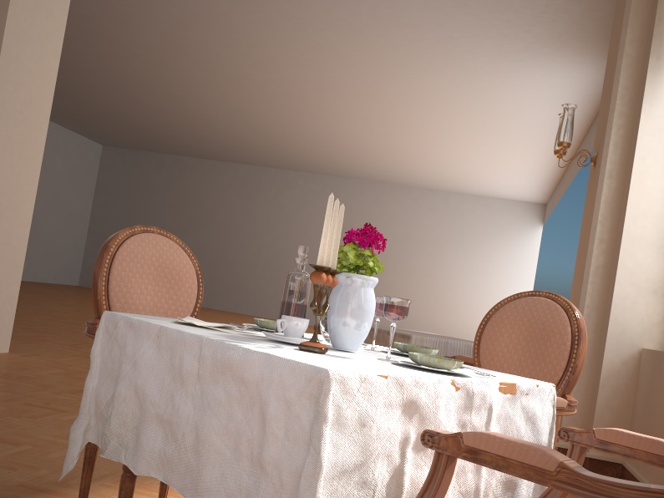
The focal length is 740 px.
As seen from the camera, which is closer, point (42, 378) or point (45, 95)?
point (42, 378)

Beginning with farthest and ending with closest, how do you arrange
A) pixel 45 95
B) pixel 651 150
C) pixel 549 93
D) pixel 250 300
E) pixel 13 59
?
pixel 250 300, pixel 549 93, pixel 45 95, pixel 13 59, pixel 651 150

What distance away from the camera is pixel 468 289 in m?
18.7

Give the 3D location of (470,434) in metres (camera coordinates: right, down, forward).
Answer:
(0.22, 0.30, 1.16)

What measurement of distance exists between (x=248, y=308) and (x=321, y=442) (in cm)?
1880

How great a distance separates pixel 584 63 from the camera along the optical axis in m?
8.74

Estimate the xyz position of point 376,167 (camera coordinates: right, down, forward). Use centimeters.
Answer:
(104, -191, 1749)

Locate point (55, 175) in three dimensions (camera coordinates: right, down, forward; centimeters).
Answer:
(-703, -187, 1910)

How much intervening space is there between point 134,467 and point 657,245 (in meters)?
3.53

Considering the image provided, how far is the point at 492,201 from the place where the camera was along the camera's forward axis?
18823 mm

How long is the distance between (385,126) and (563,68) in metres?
4.76

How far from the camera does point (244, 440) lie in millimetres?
1324

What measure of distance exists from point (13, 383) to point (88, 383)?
9.69ft

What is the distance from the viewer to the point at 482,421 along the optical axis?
152cm

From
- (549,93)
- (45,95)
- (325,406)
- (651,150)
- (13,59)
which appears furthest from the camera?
(549,93)

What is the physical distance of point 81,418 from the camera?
5.65ft

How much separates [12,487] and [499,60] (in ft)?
26.2

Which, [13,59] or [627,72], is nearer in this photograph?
[627,72]

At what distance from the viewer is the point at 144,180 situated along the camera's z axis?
20747 mm

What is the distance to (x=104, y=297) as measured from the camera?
2256mm

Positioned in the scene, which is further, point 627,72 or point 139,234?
point 627,72

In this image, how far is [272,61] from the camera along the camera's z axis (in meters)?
10.7

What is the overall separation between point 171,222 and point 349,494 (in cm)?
1976
